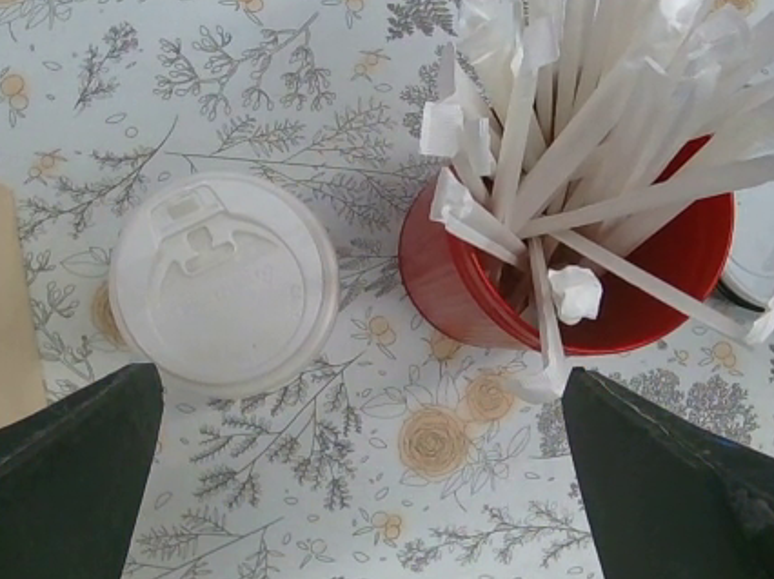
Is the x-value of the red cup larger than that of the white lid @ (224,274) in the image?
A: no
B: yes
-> B
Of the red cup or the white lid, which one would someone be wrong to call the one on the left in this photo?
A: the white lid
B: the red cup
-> B
